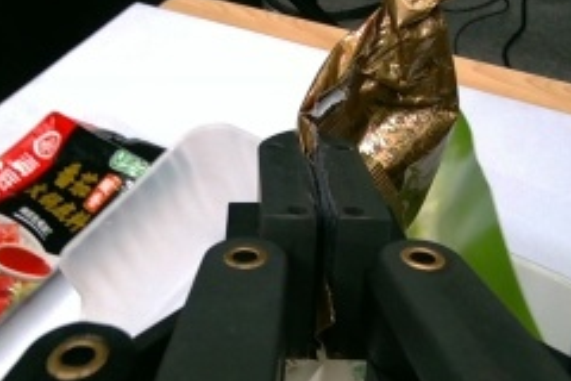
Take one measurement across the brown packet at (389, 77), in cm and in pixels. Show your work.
Physical size: about 3.1 cm
Edge pixels: (334, 50), (457, 112)
Size in pixels = sqrt((457 - 334)^2 + (112 - 50)^2) = 138 px
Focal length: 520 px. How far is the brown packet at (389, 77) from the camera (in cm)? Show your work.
Depth = focal length * physical size / size in pixels = 520 * 3.1 / 138 = 11.7 cm
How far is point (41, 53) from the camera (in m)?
1.185
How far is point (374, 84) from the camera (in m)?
0.118
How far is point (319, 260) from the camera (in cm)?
8.5
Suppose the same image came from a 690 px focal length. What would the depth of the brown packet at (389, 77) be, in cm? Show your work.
Depth = focal length * physical size / size in pixels = 690 * 3.1 / 138 = 15.5 cm
